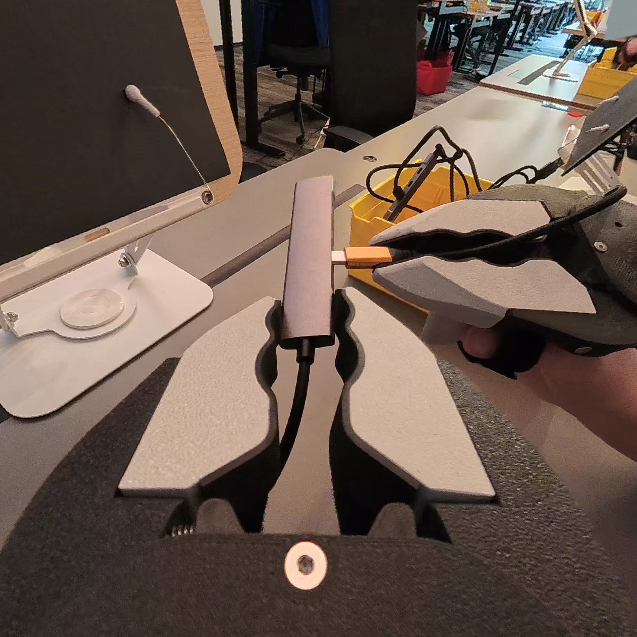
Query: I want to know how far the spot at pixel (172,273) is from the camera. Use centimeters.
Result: 44.1 cm
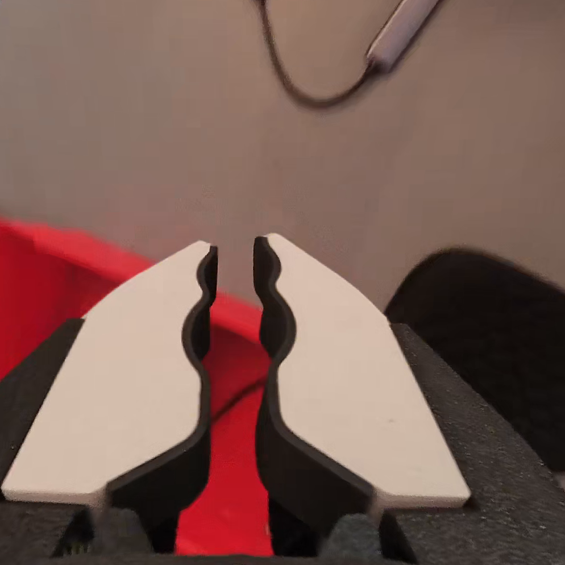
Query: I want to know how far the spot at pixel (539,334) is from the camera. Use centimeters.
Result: 34.0 cm
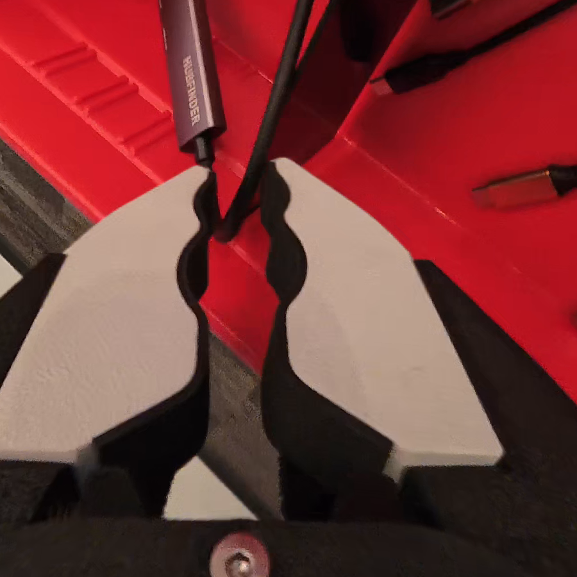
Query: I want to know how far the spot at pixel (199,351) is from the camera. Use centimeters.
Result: 7.7 cm
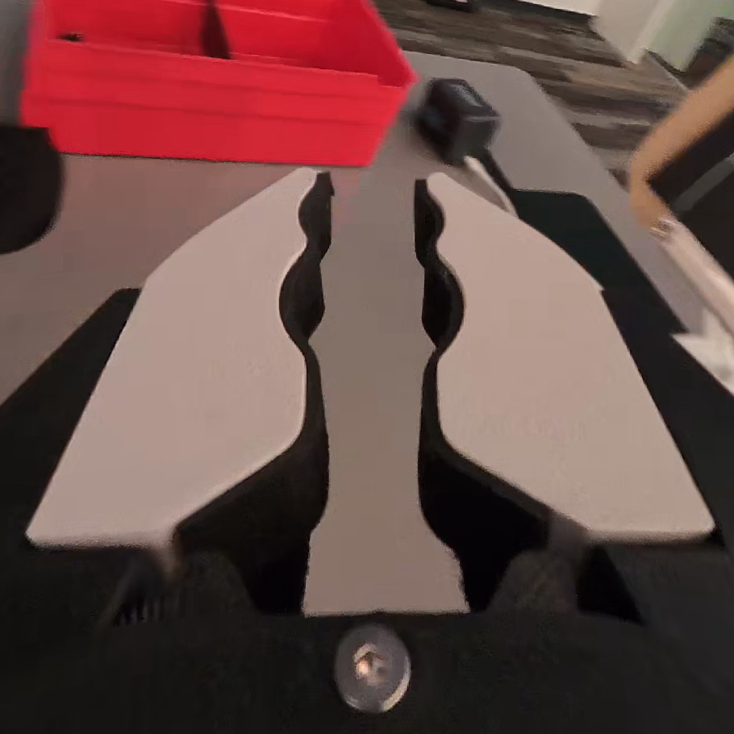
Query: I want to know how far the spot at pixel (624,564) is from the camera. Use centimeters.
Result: 6.7 cm
